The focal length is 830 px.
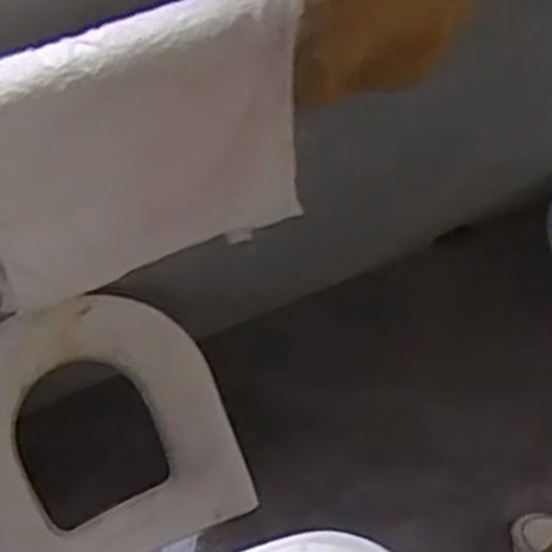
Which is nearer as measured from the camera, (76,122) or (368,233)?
(76,122)

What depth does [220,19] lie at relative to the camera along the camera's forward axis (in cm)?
65.9

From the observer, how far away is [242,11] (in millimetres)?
666

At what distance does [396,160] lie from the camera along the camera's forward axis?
48.37 inches

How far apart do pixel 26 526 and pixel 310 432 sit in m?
0.481

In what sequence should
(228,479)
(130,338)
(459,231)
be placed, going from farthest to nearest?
1. (459,231)
2. (228,479)
3. (130,338)

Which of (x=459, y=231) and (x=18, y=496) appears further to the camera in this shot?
(x=459, y=231)

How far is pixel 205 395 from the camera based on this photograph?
3.946ft

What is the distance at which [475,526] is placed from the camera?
134.2cm

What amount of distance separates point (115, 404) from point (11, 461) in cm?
24.1

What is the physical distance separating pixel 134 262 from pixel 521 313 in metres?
0.874

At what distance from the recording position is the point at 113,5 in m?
0.735

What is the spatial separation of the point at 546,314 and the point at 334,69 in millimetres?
914

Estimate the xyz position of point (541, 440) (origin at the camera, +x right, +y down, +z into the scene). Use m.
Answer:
(0.451, 0.279, 1.418)

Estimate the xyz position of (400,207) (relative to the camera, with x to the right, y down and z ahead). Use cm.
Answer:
(20.0, -10.8, 135.6)

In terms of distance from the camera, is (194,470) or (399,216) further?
(399,216)

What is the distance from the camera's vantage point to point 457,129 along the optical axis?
1.232m

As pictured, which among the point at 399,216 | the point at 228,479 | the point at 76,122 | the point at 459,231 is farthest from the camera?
the point at 459,231

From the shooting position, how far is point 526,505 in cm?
137.7

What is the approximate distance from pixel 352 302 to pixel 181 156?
2.339 ft

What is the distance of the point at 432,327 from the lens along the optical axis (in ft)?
4.856

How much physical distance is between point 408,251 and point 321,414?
1.098 feet

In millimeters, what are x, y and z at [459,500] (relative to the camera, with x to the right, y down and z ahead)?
(301, 370, 1361)
